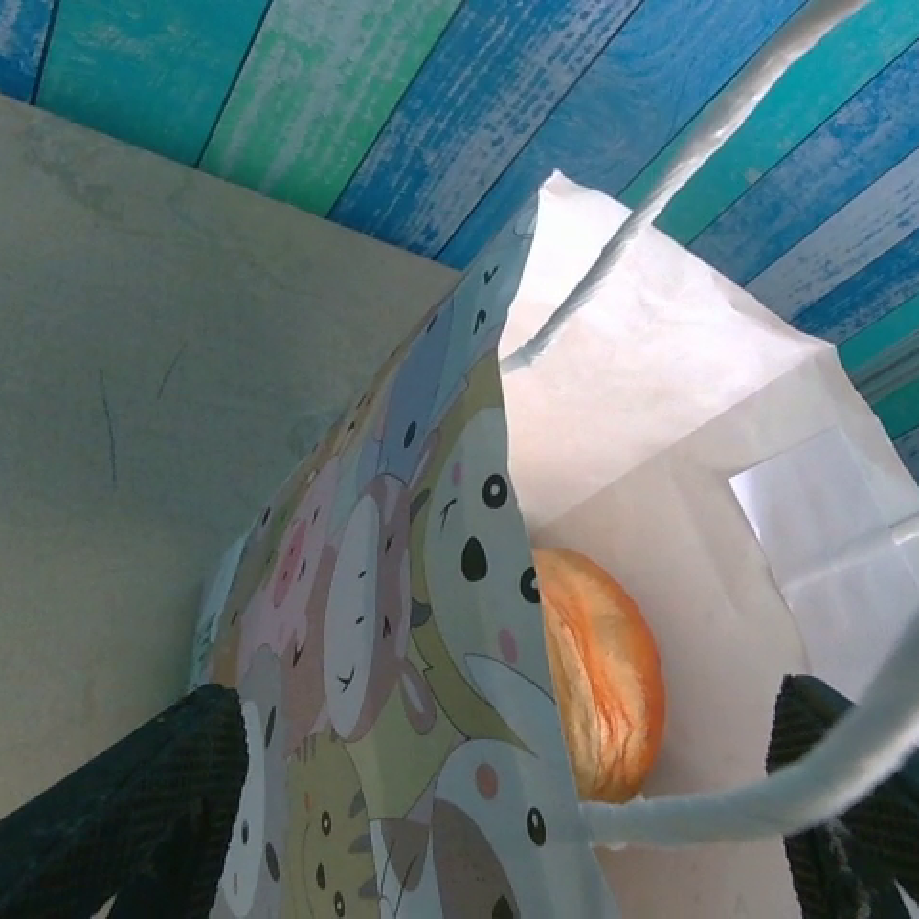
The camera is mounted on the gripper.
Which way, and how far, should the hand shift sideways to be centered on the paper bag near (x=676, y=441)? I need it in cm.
5.9 cm to the right
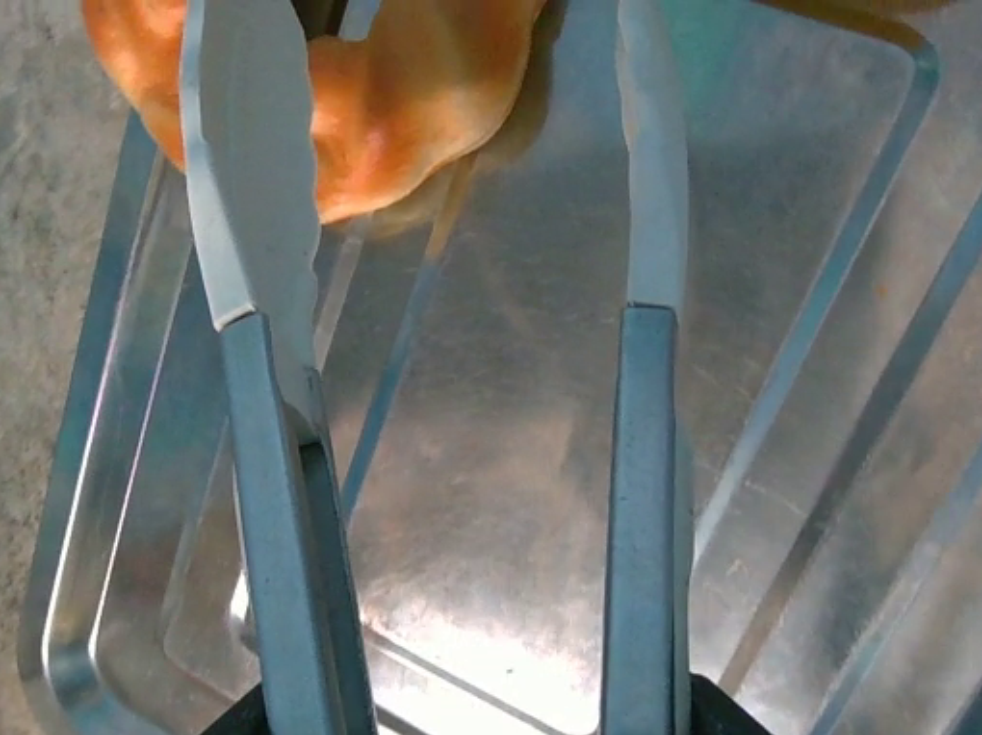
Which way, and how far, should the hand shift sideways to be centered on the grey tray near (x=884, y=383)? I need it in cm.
8.5 cm to the right
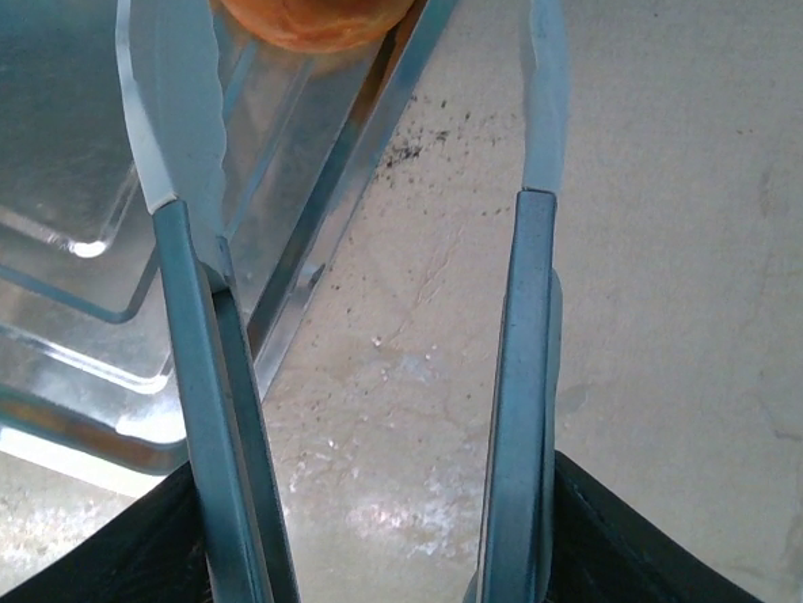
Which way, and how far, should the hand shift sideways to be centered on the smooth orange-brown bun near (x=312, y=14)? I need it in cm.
2.3 cm to the left
